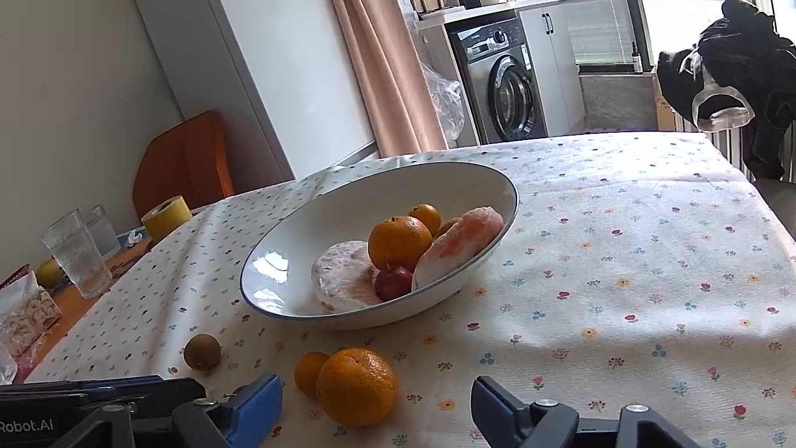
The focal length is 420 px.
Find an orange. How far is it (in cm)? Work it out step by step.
Location: (355, 385)
Edges: (316, 387), (396, 387)
Span in the image = 396 - 316 = 80 px
Actual span ≈ 3.8 cm
Depth = focal length * actual span / span in the image = 420 * 3.8 / 80 = 19.9 cm
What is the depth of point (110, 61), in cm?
110.4
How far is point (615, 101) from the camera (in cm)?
216.9
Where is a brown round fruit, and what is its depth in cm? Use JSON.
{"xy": [201, 352], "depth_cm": 27.4}
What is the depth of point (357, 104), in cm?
120.9
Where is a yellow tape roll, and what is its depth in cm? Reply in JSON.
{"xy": [170, 214], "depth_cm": 59.9}
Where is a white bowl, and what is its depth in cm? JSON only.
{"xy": [276, 283], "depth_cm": 31.2}
